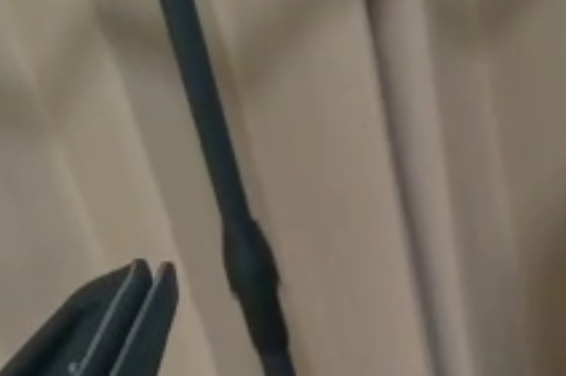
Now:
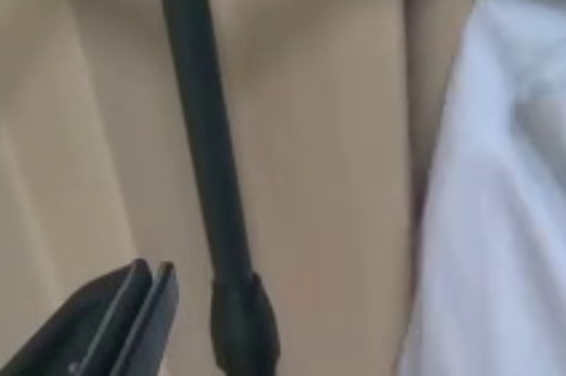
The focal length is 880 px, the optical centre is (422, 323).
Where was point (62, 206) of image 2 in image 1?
[107, 205]
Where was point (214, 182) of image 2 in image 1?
[209, 136]
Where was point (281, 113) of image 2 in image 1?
[280, 116]
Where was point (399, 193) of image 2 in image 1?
[382, 172]
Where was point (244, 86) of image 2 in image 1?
[247, 96]
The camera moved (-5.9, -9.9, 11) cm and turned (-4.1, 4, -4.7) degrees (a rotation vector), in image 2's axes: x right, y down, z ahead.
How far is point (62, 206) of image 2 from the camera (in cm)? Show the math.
Same point in image 1: (107, 205)
Lens distortion: small
Corrected for the turn = (107, 205) rotated by (4.1, -4, 4.7) degrees = (45, 107)
Disparity in y = 107 - 206 = -99 px
Pixels from centre = 107 - 323 = -216 px
Depth = (focal length × move down - pixels from centre × move ahead) / disparity = (880 × (-9.9) - (-216) × 11) / (-99) = (-8712 - (-2376)) / (-99) = -6336 / (-99) = 64.0 cm
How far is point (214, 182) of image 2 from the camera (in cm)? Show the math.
Same point in image 1: (209, 136)
Lens distortion: small
Corrected for the turn = (209, 136) rotated by (4.1, -4, 4.7) degrees = (157, 45)
Disparity in y = 45 - 182 = -137 px
Pixels from centre = 45 - 323 = -278 px
Depth = (focal length × move down - pixels from centre × move ahead) / disparity = (880 × (-9.9) - (-278) × 11) / (-137) = (-8712 - (-3058)) / (-137) = -5654 / (-137) = 41.3 cm
